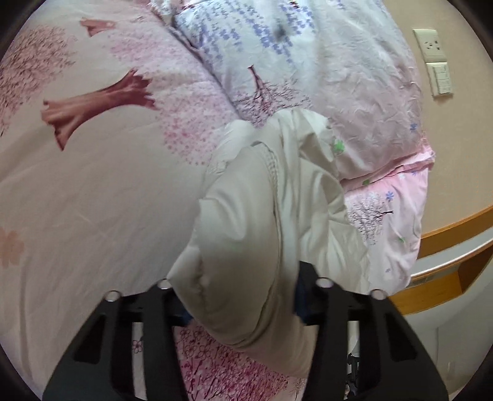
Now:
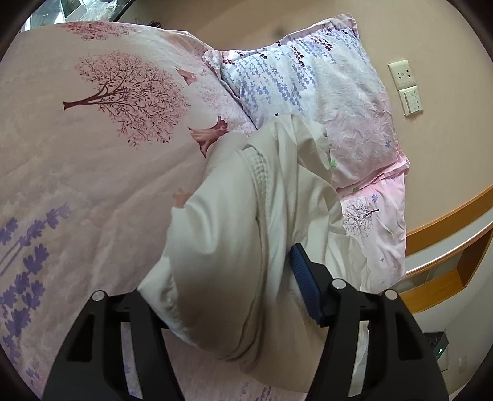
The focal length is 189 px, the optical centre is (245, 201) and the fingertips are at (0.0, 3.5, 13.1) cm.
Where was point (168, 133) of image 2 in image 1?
[4, 121]
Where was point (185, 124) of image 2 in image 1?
[43, 96]
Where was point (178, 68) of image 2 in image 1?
[85, 18]
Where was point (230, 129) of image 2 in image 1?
[155, 88]
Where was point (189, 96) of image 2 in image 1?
[82, 49]
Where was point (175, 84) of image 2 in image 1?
[62, 40]
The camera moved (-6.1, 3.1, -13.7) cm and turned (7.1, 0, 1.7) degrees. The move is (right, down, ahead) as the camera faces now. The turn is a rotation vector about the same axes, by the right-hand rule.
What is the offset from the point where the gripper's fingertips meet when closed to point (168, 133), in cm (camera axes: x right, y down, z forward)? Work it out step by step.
Same point in image 1: (4, 121)
Lens distortion: too large to triangulate
Depth by eye ≈ 16.7 cm
Right of the camera ≈ -7.6 cm
Down from the camera ≈ -6.7 cm
Offset = (right, down, depth) - fingertips = (-7.6, -6.7, 16.7) - (0.0, 3.5, 13.1) = (-7.6, -10.2, 3.6) cm
If I closed now, would that point be between the fingertips? no
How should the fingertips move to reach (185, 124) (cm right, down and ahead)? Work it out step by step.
Same point in image 1: (43, 96)
Lens distortion: too large to triangulate
Depth by eye ≈ 19.5 cm
Right of the camera ≈ -6.7 cm
Down from the camera ≈ -8.7 cm
Offset = (right, down, depth) - fingertips = (-6.7, -8.7, 19.5) - (0.0, 3.5, 13.1) = (-6.7, -12.2, 6.4) cm
If I closed now, would that point be between the fingertips? no
